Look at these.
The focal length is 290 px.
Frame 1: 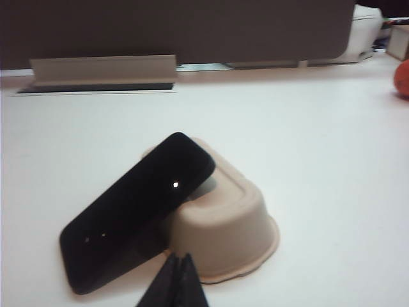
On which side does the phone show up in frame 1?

Left.

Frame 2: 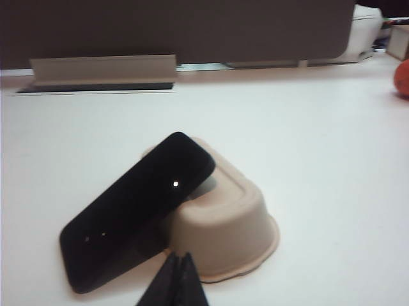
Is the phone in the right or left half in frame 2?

Left.

